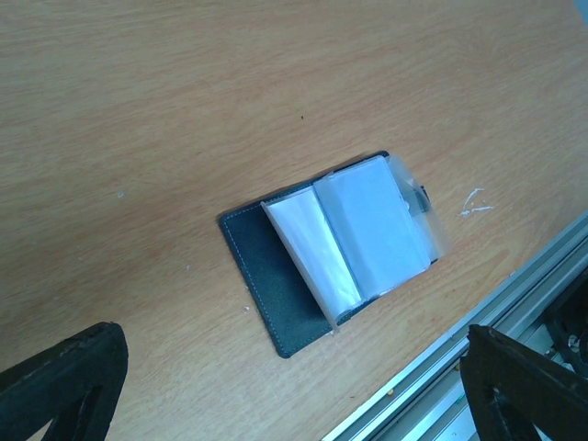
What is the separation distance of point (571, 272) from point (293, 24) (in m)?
0.37

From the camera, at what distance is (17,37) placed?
0.710ft

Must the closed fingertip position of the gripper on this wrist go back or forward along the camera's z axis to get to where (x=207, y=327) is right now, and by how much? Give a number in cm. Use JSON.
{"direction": "forward", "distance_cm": 12.9}

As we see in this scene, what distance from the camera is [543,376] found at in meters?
0.07

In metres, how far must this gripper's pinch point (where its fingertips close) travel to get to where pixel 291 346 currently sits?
0.15

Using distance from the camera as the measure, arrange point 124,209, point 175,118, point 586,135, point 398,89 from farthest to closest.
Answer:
point 586,135
point 398,89
point 175,118
point 124,209

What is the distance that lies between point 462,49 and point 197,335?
0.39m

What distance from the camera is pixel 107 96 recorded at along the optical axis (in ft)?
0.75

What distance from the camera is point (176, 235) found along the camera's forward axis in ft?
0.75

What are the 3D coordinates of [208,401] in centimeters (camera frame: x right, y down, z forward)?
(-5.0, 11.0, 21.5)

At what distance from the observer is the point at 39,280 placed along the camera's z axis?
19.5cm

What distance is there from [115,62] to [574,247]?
47.0cm

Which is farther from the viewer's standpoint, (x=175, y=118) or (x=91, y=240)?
(x=175, y=118)

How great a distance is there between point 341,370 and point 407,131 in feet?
0.69

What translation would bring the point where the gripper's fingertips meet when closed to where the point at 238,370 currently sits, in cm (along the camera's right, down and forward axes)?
(-3.4, 6.3, 13.0)

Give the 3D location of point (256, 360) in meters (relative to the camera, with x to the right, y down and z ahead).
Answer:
(-0.022, 0.092, 0.231)

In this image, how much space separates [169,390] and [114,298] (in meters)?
0.06

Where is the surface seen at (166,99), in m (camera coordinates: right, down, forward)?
(-0.085, -0.081, 0.244)

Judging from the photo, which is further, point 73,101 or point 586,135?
point 586,135

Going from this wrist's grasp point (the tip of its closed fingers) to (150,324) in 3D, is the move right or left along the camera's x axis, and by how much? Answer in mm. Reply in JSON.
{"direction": "left", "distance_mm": 84}

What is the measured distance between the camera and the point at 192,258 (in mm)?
229

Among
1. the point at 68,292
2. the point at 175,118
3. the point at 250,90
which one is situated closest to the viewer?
the point at 68,292

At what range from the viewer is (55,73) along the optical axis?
0.22m

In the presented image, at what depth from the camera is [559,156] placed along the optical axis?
41.0cm

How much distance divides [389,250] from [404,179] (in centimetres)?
6.0

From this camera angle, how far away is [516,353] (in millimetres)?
75

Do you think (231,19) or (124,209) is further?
(231,19)
